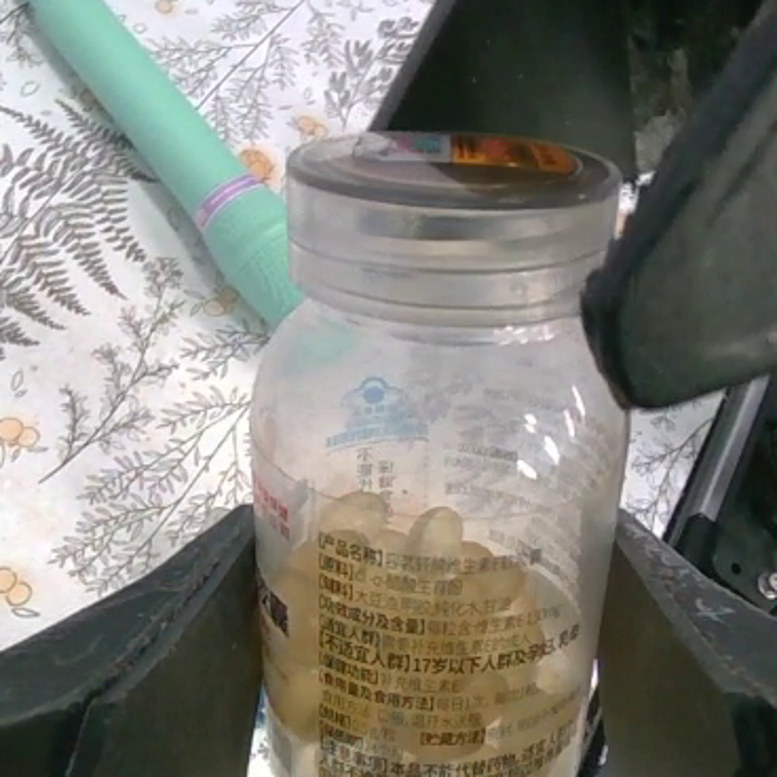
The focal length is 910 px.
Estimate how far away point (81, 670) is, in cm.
8.0
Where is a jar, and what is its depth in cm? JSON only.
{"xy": [436, 412], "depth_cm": 9.9}
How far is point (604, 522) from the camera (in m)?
0.114
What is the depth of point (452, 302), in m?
0.095
